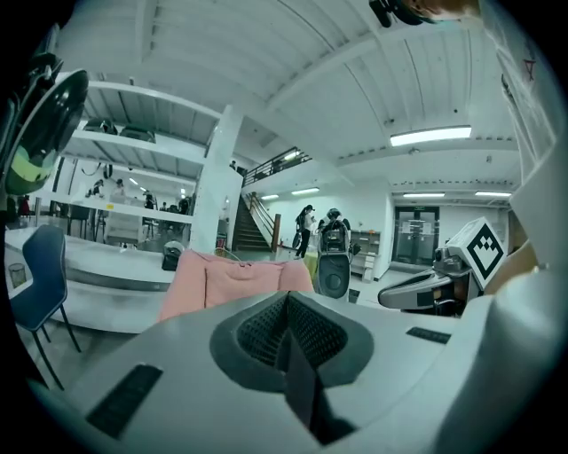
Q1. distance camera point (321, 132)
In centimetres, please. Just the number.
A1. 214

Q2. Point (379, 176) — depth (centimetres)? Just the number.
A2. 320

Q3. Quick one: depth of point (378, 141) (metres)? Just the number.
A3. 1.96

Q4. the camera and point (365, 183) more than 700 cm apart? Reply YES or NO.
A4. NO

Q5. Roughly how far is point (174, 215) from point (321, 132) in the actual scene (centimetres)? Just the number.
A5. 256

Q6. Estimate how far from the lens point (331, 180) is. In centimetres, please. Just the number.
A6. 410

